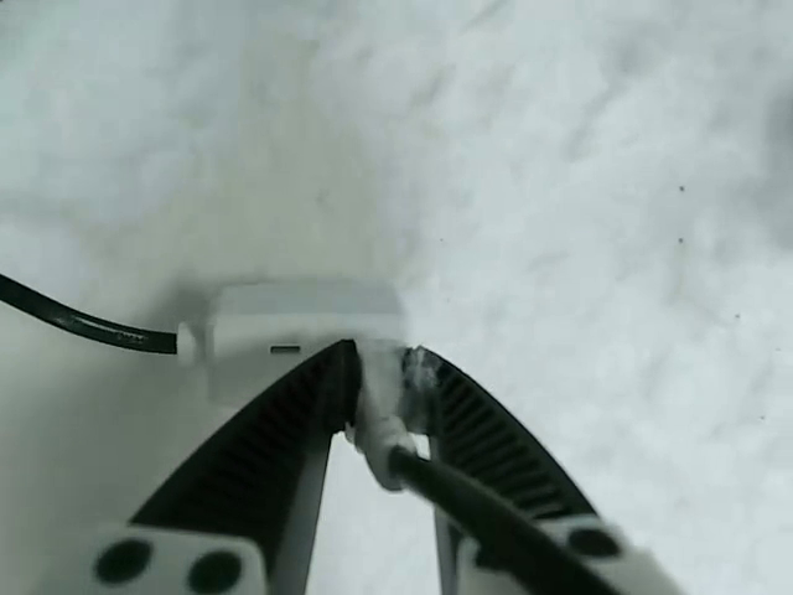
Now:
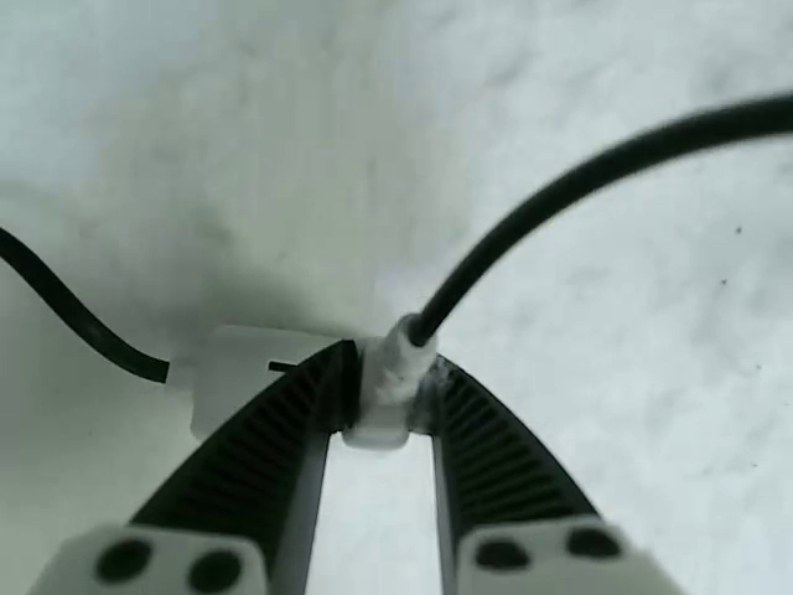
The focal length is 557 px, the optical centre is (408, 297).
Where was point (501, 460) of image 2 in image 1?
on the gripper
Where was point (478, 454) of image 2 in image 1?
on the gripper
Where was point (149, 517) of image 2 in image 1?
on the gripper
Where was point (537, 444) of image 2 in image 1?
on the gripper
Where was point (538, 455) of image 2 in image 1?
on the gripper
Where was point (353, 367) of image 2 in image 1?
on the gripper
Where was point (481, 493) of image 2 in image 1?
on the gripper
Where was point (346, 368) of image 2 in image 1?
on the gripper
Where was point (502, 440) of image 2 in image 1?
on the gripper
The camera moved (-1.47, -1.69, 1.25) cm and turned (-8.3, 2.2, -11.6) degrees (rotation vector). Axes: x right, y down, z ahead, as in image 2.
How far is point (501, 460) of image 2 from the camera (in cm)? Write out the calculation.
Match in image 1: it moves with the camera, so can't triangulate
Estimated depth ≈ 9.7 cm
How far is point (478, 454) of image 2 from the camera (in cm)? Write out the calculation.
Match in image 1: it moves with the camera, so can't triangulate
Estimated depth ≈ 9.9 cm
